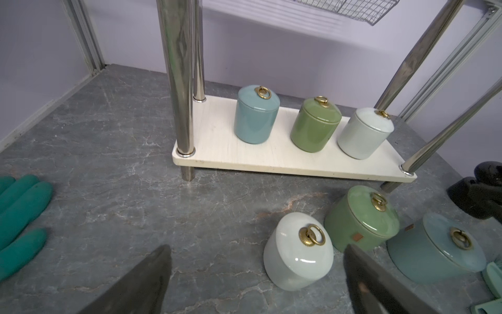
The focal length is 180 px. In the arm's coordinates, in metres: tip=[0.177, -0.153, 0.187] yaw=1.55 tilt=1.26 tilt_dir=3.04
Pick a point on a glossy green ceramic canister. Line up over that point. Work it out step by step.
Glossy green ceramic canister: pixel (361, 221)
Going straight down, the gripper lands at: (219, 304)
Gap right in the image ≈ 0.181 m
Gap up in the image ≈ 0.082 m
Image right, in the arm's axes = (cos(yaw), sin(yaw)) = (cos(1.55), sin(1.55)) = (0.021, 1.000)
Image up, in the arm's axes = (-sin(yaw), cos(yaw)) = (-1.000, 0.021)
Move = gap right × image right + gap up × image up = 0.181 × (0.021, 1.000) + 0.082 × (-1.000, 0.021) = (-0.078, 0.183) m
Goal = tip + move = (0.177, -0.153) + (-0.078, 0.183) = (0.099, 0.030) m
Length of the move = √((-0.078)² + 0.183²) = 0.199 m
Lined up to begin with (within 0.02 m)? 0.199 ≥ 0.02, so no
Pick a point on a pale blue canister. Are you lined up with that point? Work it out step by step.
Pale blue canister: pixel (258, 102)
Going straight down, the gripper lands at: (219, 304)
Gap right in the image ≈ 0.020 m
Gap up in the image ≈ 0.229 m
Image right, in the arm's axes = (cos(yaw), sin(yaw)) = (cos(1.55), sin(1.55)) = (0.021, 1.000)
Image up, in the arm's axes = (-sin(yaw), cos(yaw)) = (-1.000, 0.021)
Move = gap right × image right + gap up × image up = 0.020 × (0.021, 1.000) + 0.229 × (-1.000, 0.021) = (-0.229, 0.025) m
Goal = tip + move = (0.177, -0.153) + (-0.229, 0.025) = (-0.052, -0.128) m
Length of the move = √((-0.229)² + 0.025²) = 0.230 m
Lined up (within 0.02 m)? 0.230 ≥ 0.02, so no
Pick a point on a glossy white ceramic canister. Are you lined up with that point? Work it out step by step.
Glossy white ceramic canister: pixel (298, 247)
Going straight down, the gripper lands at: (219, 304)
Gap right in the image ≈ 0.077 m
Gap up in the image ≈ 0.041 m
Image right, in the arm's axes = (cos(yaw), sin(yaw)) = (cos(1.55), sin(1.55)) = (0.021, 1.000)
Image up, in the arm's axes = (-sin(yaw), cos(yaw)) = (-1.000, 0.021)
Move = gap right × image right + gap up × image up = 0.077 × (0.021, 1.000) + 0.041 × (-1.000, 0.021) = (-0.039, 0.078) m
Goal = tip + move = (0.177, -0.153) + (-0.039, 0.078) = (0.138, -0.075) m
Length of the move = √((-0.039)² + 0.078²) = 0.087 m
Lined up (within 0.02 m)? 0.087 ≥ 0.02, so no
